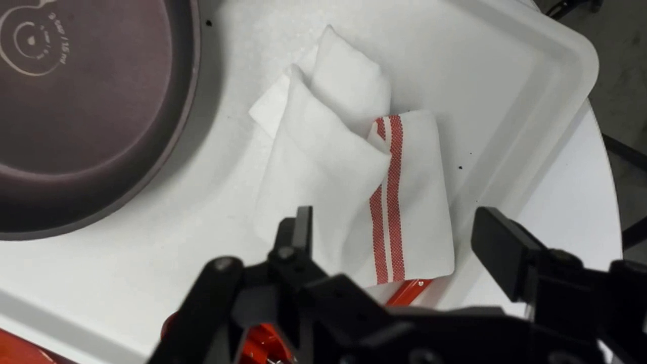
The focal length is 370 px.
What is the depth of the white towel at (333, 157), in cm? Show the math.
Actual size ~ 13.7 cm
Edges: (267, 166), (438, 145)
Apparent size = sqrt((438 - 267)**2 + (166 - 145)**2) = 172 px
Distance = focal length * actual size / apparent size = 370 * 13.7 / 172 = 29.5 cm
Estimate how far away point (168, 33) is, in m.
0.30
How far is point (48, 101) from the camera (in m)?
0.31
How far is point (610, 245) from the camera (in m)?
0.33
